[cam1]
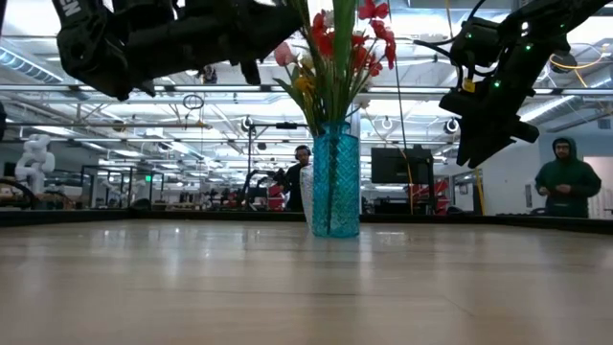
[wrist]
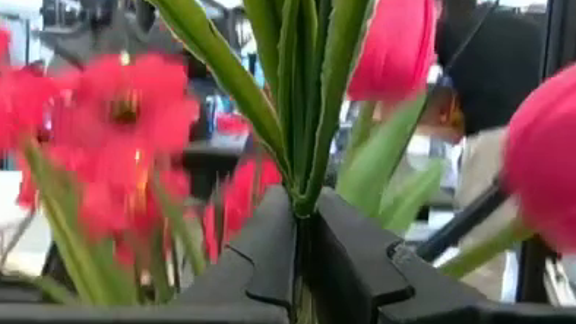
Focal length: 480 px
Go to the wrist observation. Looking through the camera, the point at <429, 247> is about 601 mm away.
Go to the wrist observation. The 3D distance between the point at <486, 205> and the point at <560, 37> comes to 212 mm.
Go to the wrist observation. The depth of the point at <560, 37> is 553 mm.
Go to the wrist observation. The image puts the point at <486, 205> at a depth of 592 mm.
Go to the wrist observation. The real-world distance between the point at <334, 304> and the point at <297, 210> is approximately 19 mm.
